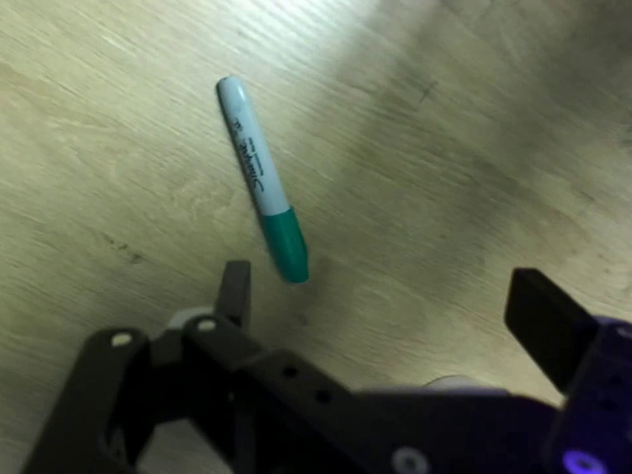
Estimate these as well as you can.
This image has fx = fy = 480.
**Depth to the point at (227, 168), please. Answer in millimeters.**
316 millimeters

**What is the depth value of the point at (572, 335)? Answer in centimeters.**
13 centimeters

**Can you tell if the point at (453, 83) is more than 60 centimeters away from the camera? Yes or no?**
no

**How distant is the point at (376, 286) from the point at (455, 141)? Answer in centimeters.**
12 centimeters

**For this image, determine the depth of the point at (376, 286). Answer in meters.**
0.36 meters

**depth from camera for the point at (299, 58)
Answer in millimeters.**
306 millimeters

